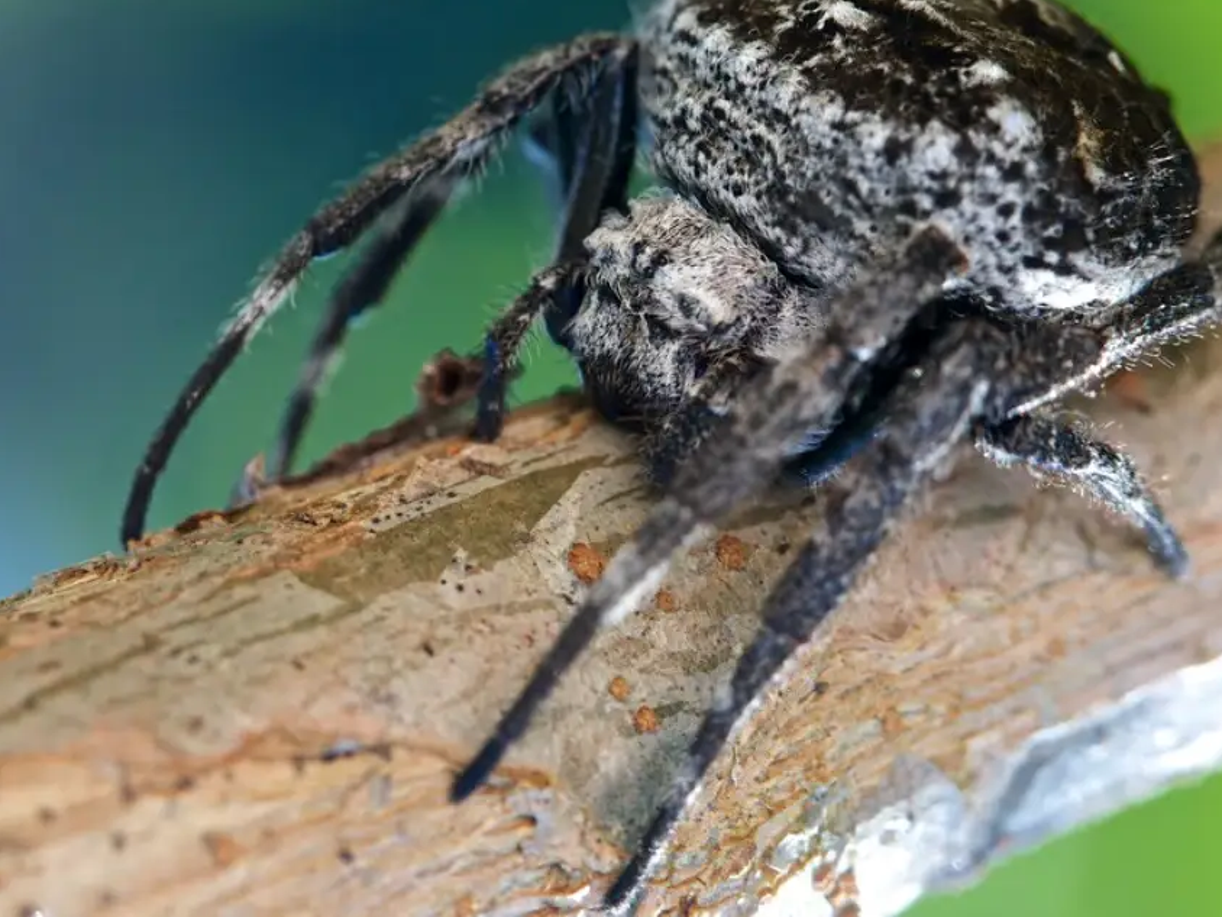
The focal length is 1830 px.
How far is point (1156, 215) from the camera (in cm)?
4.1
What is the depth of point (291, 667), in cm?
3.5
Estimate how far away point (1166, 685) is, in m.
0.044
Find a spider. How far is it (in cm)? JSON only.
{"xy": [801, 268], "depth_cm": 4.2}
